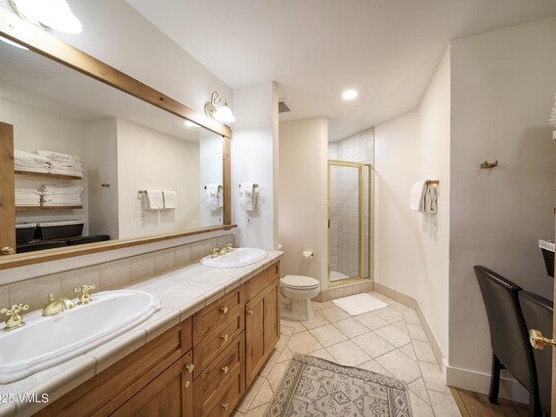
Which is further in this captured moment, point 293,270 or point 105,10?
point 293,270

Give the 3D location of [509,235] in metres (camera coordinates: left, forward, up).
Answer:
(-1.52, 1.31, -0.18)

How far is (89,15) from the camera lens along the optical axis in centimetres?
117

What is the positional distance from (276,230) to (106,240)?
127 centimetres

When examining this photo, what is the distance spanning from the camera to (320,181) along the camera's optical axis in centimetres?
276

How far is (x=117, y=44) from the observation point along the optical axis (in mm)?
1292

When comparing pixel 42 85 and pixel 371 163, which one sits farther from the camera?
pixel 371 163

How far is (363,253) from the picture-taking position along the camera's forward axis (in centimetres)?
316

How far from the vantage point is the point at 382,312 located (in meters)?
2.48

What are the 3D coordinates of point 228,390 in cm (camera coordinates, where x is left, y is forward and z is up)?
(28, 125, -104)

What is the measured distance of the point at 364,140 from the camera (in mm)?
3228

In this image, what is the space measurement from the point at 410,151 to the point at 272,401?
274 centimetres

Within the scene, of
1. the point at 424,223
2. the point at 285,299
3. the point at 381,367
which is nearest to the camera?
the point at 381,367

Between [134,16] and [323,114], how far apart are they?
1959 millimetres

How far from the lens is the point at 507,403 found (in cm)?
129

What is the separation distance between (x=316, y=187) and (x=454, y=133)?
157 centimetres

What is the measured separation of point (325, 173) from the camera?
9.09 ft

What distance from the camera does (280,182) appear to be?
118 inches

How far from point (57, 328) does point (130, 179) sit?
31.4 inches

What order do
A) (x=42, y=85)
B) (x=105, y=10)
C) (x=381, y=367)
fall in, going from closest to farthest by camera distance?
(x=42, y=85) → (x=105, y=10) → (x=381, y=367)

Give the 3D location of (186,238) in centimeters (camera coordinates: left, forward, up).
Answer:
(68, 168, -23)

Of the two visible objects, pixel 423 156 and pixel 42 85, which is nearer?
pixel 42 85

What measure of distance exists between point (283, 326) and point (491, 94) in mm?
2582
